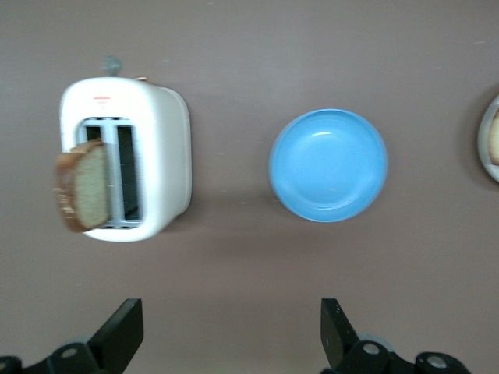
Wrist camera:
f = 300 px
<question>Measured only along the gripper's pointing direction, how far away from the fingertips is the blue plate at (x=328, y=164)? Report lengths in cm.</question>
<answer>~38.3 cm</answer>
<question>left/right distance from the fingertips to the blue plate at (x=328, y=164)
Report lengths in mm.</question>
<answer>right: 146 mm</answer>
